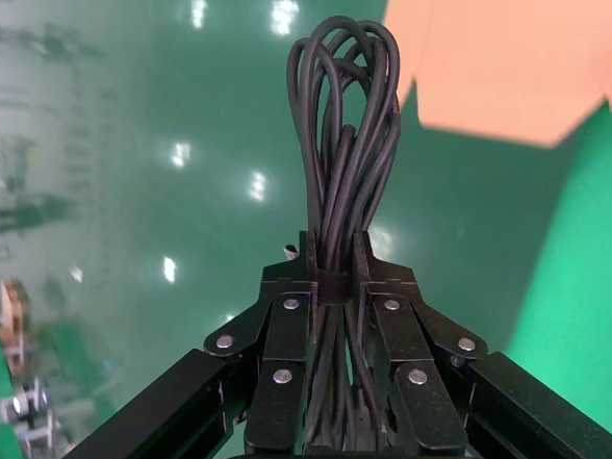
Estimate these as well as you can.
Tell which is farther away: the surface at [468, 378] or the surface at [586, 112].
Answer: The surface at [586, 112]
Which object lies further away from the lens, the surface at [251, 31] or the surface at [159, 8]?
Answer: The surface at [159, 8]
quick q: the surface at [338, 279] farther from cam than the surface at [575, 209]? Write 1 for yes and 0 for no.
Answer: 0
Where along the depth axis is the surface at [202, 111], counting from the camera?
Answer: 33.0 inches
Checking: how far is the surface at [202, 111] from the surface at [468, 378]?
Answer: 31.9 inches
